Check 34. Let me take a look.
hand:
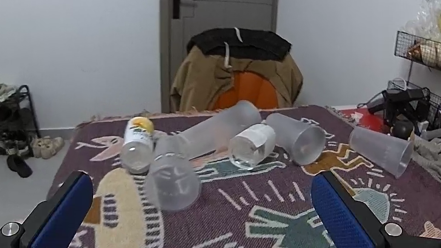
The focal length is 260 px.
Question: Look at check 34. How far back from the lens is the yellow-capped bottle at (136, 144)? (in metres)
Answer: 0.467 m.

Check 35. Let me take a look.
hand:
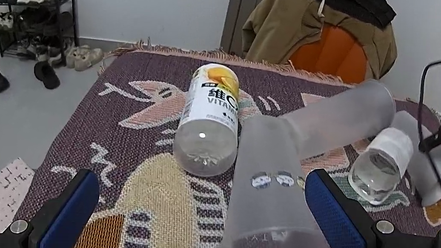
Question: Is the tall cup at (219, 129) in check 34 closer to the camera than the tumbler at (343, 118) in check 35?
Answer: Nope.

